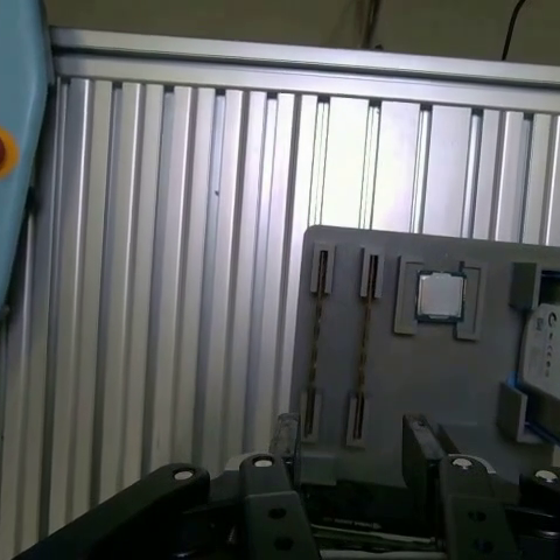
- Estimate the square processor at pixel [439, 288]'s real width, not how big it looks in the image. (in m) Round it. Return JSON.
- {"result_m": 0.03}
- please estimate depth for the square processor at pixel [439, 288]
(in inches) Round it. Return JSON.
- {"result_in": 13}
